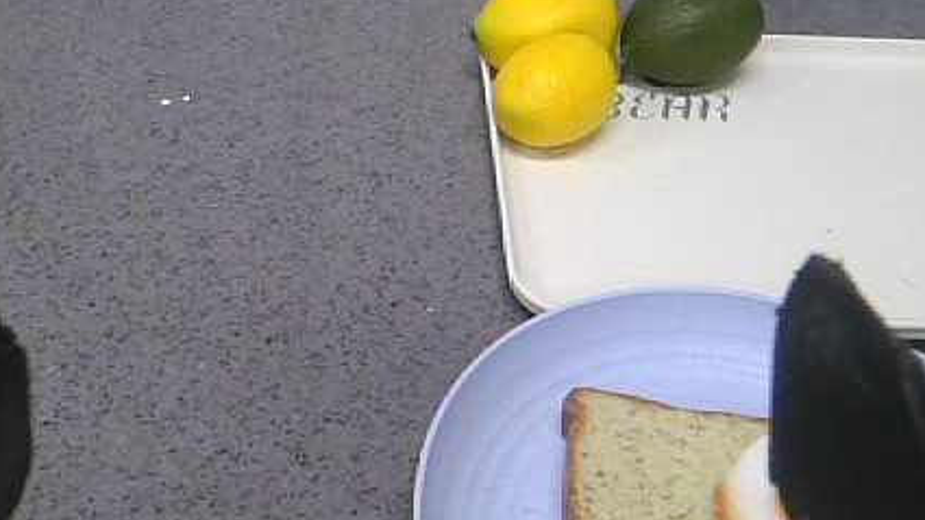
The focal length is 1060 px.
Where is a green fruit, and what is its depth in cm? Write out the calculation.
Pixel: (695, 22)
Opposite edges: (623, 27), (762, 27)
Size in the image = 762 − 623 = 139 px
True size ≈ 7.8 cm
Depth = focal length × true size ÷ size in the image = 1060 × 7.8 ÷ 139 = 59.5 cm
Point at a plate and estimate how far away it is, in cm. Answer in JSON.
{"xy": [691, 349], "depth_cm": 42.7}
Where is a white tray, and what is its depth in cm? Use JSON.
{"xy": [873, 153], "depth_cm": 58.6}
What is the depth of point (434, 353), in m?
0.44
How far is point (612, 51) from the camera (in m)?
0.60
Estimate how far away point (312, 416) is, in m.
0.41
